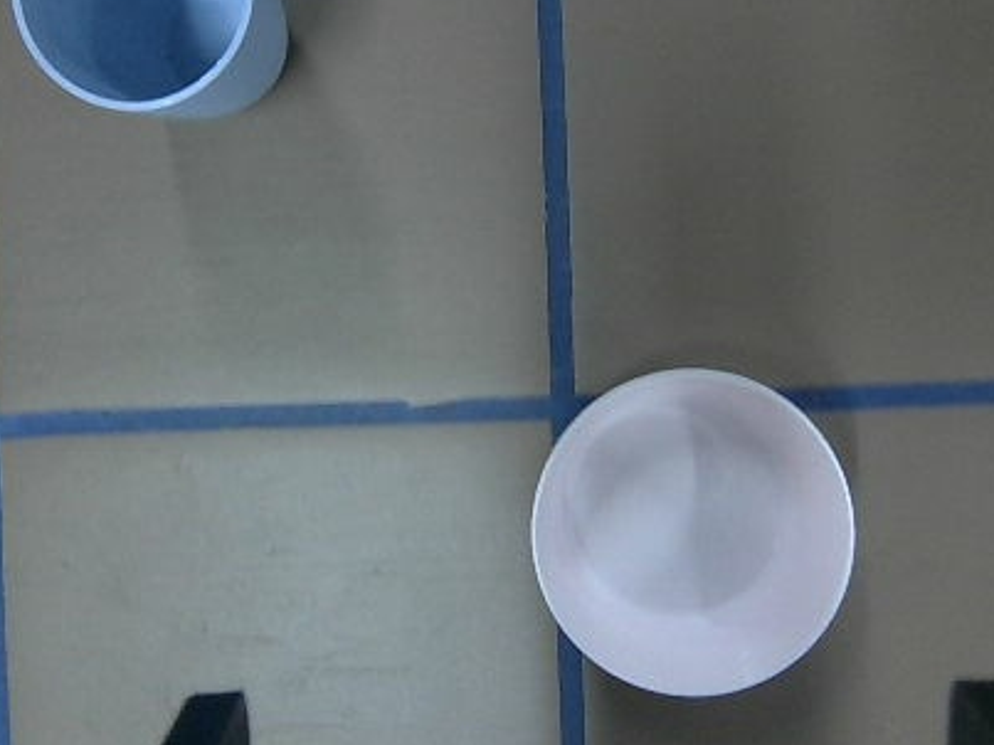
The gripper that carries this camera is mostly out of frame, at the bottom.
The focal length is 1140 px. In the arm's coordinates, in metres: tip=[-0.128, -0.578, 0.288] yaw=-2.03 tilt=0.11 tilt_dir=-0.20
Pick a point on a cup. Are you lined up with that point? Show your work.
Cup: pixel (146, 6)
Going straight down, the gripper lands at: (555, 443)
Offset right in the picture ≈ -0.158 m
Offset up in the picture ≈ 0.172 m
Picture right, in the arm's axes = (cos(yaw), sin(yaw)) = (cos(-2.03), sin(-2.03)) = (-0.443, -0.896)
Picture up, in the arm's axes = (-sin(yaw), cos(yaw)) = (0.896, -0.443)
Move = offset right × picture right + offset up × picture up = -0.158 × (-0.443, -0.896) + 0.172 × (0.896, -0.443) = (0.224, 0.065) m
Goal = tip + move = (-0.128, -0.578) + (0.224, 0.065) = (0.096, -0.513) m
Length of the move = √(0.224² + 0.065²) = 0.233 m
Lined up (within 0.02 m)? 0.233 ≥ 0.02, so no
